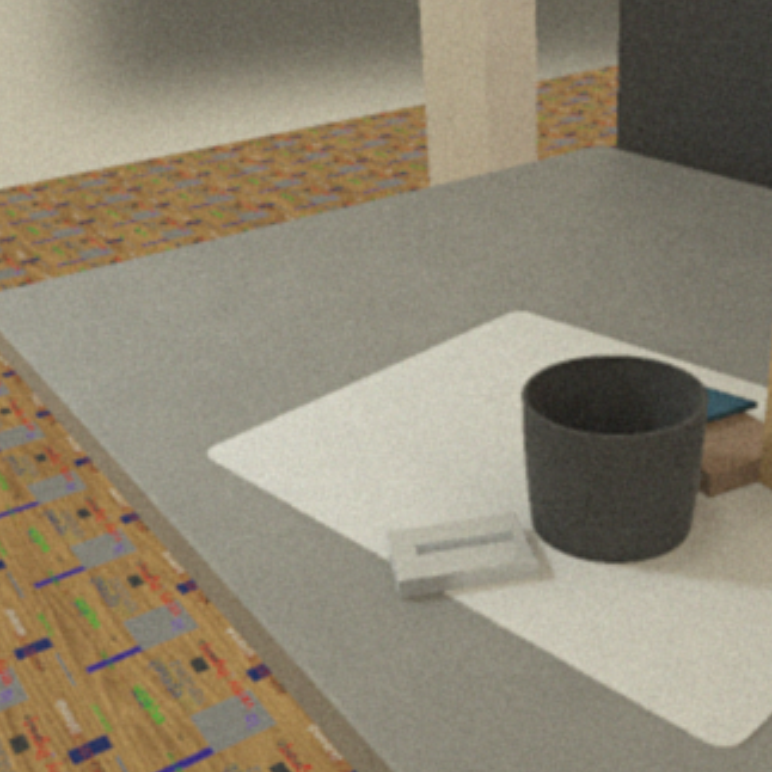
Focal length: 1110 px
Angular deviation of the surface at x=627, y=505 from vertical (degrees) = 3
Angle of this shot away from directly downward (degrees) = 64
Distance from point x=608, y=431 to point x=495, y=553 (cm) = 10.1
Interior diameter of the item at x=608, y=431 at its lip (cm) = 8.0
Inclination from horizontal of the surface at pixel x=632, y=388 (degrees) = 88
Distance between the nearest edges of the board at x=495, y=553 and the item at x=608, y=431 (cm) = 0.8
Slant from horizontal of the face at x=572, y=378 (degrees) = 89
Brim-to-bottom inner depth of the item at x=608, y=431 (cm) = 6.0
